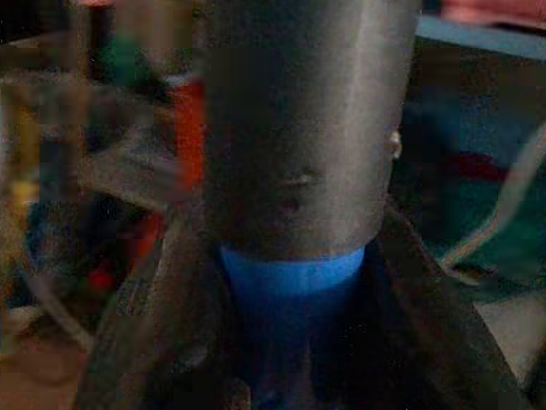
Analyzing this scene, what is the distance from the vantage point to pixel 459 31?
50.8 centimetres

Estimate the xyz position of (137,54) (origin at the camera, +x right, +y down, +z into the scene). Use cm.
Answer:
(-22.7, -25.3, 77.9)

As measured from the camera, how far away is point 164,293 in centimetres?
6.0

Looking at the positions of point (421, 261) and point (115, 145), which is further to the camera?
point (115, 145)

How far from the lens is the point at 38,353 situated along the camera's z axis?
3.034 ft

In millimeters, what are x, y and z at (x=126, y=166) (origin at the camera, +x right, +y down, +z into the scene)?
(-269, -70, 859)

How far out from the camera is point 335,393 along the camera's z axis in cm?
7.8

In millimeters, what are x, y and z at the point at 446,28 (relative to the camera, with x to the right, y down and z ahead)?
(181, -186, 512)

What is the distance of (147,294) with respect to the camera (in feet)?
0.197

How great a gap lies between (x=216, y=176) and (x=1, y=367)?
1.021 m

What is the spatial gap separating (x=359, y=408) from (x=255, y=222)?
0.111 feet

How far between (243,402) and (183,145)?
65.5 centimetres

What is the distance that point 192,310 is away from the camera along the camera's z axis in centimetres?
5.8

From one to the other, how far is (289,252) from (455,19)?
20.67 inches

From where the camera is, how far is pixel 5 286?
98.9 cm

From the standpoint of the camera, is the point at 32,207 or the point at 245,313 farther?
the point at 32,207

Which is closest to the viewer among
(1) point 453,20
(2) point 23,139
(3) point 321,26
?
(3) point 321,26

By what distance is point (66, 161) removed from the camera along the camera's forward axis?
85.8 centimetres

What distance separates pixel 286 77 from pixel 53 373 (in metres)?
1.001

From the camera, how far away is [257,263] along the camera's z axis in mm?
62

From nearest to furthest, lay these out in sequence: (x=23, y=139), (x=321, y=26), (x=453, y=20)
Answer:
(x=321, y=26)
(x=453, y=20)
(x=23, y=139)

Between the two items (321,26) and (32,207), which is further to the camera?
(32,207)

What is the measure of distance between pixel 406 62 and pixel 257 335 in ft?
0.135
